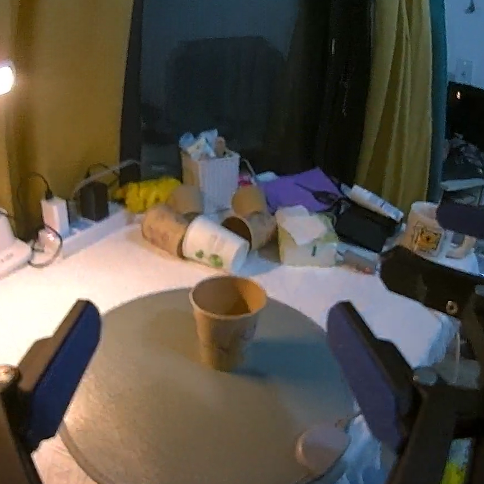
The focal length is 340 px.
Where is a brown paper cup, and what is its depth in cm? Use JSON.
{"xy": [228, 324], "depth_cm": 29.6}
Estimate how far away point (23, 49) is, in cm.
44.7
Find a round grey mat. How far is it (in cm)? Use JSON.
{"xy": [157, 447], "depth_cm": 24.6}
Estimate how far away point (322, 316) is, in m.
0.424
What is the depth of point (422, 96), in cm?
104.8
